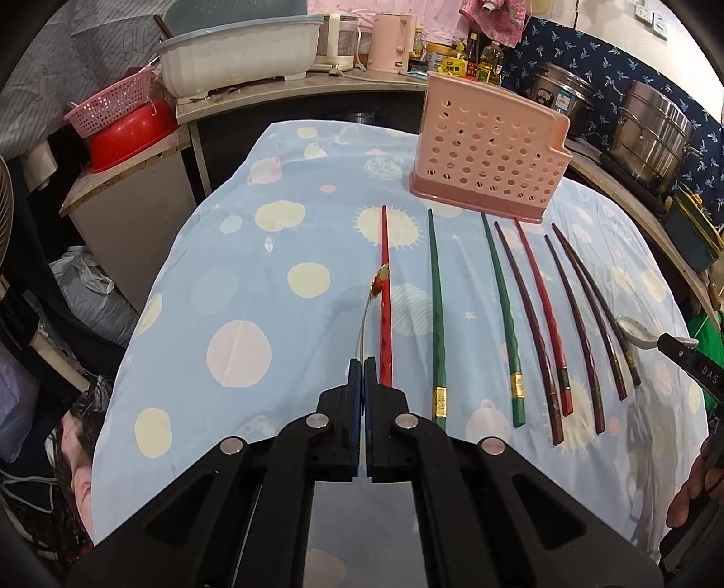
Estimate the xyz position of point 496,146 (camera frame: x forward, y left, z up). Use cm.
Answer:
(24.5, -14.3, 15.8)

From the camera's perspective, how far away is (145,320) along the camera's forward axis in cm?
17.9

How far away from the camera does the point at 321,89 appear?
1.628ft

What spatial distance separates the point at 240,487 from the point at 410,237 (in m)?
0.25

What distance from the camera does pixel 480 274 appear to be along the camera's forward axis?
241 millimetres

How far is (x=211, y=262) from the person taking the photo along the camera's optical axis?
0.720ft

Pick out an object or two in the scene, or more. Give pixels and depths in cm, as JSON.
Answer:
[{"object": "chopsticks", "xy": [437, 317], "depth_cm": 20.7}]

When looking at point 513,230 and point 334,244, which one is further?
point 513,230

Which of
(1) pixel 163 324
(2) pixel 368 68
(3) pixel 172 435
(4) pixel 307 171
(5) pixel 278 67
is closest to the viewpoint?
(3) pixel 172 435

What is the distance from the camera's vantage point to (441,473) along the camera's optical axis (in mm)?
56

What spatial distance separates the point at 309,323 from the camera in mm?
194

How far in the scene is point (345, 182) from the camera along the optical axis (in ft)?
1.03

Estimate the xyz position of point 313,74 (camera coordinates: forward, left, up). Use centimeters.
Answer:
(61.3, 14.1, 63.2)

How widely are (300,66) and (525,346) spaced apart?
75.9cm

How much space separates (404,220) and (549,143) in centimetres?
19.5

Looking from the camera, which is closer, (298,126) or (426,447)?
(426,447)

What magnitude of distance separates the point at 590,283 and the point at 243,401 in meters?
0.37

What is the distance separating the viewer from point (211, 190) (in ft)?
1.89
